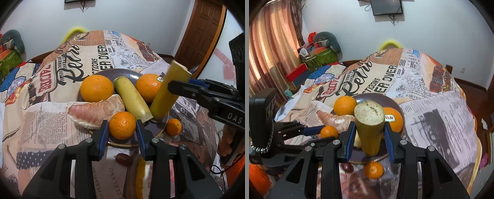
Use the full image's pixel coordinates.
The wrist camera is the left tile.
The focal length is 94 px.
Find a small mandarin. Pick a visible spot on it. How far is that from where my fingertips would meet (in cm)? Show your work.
Where the fingertips would meet: pixel (122, 123), depth ≈ 13.1 cm
Small mandarin: pixel (122, 125), depth ≈ 10.6 cm
Forward = object depth - fingertip depth = 10.6 - 13.1 = -2.5 cm
Right of the fingertips ≈ 0.0 cm
Down from the fingertips ≈ -0.4 cm
Distance = √(forward² + right² + down²) = √((-2.5)² + 0.0² + (-0.4)²) = 2.5 cm
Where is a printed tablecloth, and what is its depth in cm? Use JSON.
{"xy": [46, 122], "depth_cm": 12.7}
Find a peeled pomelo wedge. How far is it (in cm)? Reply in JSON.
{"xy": [95, 111], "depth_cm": 12.9}
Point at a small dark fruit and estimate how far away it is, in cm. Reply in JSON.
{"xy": [124, 159], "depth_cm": 11.6}
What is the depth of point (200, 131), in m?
0.169
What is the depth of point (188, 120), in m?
0.185
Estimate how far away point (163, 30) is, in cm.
134.7
